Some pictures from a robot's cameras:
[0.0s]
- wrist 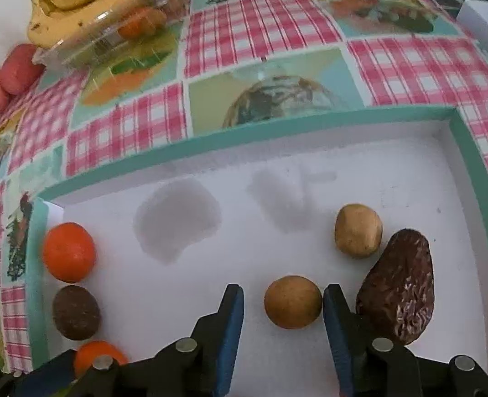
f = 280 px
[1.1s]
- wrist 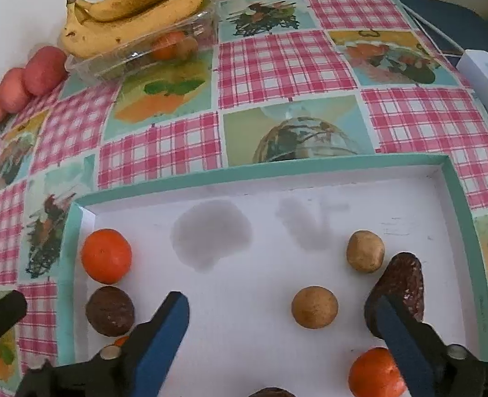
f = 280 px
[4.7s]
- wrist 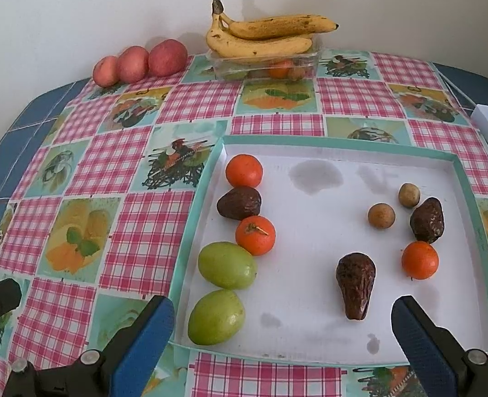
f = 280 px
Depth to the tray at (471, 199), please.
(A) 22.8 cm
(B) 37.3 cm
(A)
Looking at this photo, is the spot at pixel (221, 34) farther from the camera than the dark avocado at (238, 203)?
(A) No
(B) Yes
(B)
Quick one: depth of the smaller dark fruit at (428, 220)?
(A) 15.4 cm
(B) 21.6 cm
(B)
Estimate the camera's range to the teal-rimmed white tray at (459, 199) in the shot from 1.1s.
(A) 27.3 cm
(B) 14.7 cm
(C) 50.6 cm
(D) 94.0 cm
(B)
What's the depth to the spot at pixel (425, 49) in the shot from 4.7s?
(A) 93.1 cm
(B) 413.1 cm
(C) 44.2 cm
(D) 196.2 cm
(C)
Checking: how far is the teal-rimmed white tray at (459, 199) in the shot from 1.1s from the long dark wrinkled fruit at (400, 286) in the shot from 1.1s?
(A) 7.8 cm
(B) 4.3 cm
(A)
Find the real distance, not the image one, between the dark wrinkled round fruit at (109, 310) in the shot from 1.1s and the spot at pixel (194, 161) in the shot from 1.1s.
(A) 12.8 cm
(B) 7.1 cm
(A)
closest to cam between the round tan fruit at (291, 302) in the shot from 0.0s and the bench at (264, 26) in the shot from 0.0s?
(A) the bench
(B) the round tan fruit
(B)
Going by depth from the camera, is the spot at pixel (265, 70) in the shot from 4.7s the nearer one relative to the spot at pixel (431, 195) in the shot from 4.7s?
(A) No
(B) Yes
(A)
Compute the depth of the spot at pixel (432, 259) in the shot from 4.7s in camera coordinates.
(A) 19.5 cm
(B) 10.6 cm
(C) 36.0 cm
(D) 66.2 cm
(A)
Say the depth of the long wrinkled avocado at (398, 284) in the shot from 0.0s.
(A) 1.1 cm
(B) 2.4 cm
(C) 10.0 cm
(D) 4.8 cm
(C)
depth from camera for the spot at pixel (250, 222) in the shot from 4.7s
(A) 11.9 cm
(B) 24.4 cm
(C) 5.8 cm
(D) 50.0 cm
(B)
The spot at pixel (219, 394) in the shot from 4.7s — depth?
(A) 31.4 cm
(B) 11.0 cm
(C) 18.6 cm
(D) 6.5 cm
(C)
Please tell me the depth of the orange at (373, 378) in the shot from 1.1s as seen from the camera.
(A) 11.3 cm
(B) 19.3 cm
(A)
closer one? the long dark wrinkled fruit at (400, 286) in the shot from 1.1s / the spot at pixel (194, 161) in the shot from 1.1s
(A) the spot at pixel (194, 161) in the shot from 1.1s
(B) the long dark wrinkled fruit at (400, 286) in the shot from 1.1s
(B)
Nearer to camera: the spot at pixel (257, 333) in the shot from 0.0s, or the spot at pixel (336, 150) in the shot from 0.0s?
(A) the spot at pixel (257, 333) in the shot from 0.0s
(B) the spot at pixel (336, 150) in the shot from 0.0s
(A)
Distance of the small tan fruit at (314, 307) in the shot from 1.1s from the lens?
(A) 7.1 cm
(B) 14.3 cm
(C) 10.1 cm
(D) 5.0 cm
(B)
